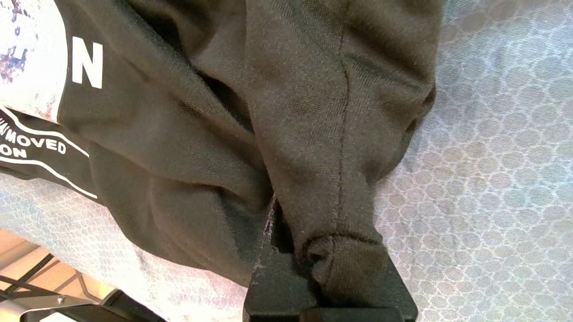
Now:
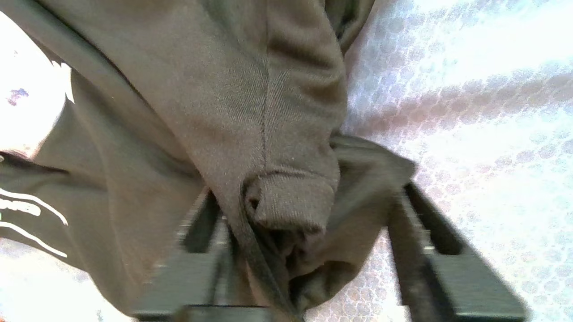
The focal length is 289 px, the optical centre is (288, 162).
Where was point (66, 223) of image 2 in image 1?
[90, 158]
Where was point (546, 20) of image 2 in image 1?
out of view
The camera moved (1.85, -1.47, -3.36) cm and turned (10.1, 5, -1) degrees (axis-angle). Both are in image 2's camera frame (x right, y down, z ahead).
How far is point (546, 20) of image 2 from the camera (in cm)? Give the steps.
Same point in image 1: out of view, so can't triangulate
Depth ~ 12.6 cm
